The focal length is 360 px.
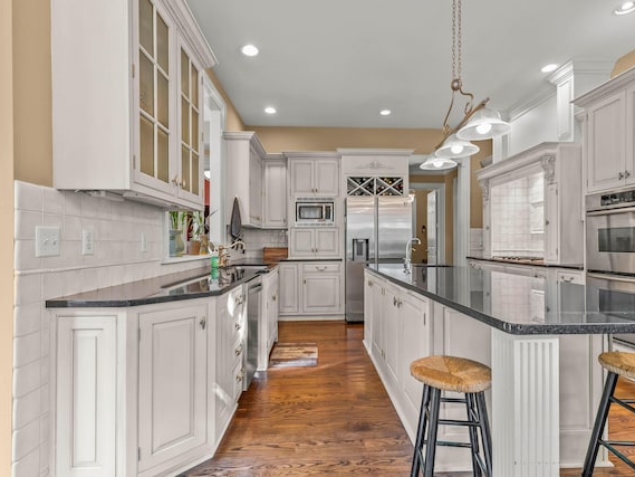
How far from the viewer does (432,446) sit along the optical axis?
1.32m

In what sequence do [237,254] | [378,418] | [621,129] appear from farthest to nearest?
[237,254], [621,129], [378,418]

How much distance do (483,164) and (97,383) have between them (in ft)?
20.8

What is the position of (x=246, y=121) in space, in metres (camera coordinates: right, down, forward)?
(-1.14, -1.87, 5.80)

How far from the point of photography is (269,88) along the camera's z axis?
4603 millimetres

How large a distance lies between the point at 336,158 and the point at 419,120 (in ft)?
4.79

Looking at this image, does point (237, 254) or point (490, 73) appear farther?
point (237, 254)

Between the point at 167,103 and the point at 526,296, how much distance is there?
2079mm

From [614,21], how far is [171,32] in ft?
12.4

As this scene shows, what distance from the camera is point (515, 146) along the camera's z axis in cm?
527

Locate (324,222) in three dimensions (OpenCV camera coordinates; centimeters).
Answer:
(11, -24, 566)

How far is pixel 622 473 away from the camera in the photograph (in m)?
1.71

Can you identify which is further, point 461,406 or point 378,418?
point 378,418

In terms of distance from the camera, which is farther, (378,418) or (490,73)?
(490,73)

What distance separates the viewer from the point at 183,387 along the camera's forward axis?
175 centimetres

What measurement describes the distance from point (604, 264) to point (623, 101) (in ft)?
4.40

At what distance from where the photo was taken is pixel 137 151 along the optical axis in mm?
1747

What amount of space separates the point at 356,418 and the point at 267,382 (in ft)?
2.94

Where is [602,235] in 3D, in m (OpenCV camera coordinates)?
(2.47, -0.03, 3.10)

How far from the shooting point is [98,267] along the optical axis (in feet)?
6.17

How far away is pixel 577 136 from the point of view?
404 centimetres

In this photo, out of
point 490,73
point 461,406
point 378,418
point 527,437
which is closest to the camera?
point 527,437

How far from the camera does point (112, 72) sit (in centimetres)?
166
